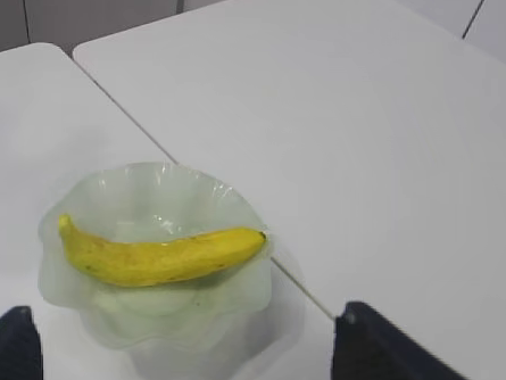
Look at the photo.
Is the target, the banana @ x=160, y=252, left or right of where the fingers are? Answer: left
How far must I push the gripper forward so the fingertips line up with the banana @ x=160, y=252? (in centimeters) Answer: 33.0 centimeters
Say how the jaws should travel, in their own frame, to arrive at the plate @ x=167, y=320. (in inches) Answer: 0.4 inches to the left; 8.9 inches down; 11.9 inches forward
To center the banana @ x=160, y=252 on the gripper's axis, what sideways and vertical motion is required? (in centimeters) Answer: 1.6 centimeters to the left; 17.2 centimeters down
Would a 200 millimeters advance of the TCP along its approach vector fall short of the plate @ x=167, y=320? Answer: yes
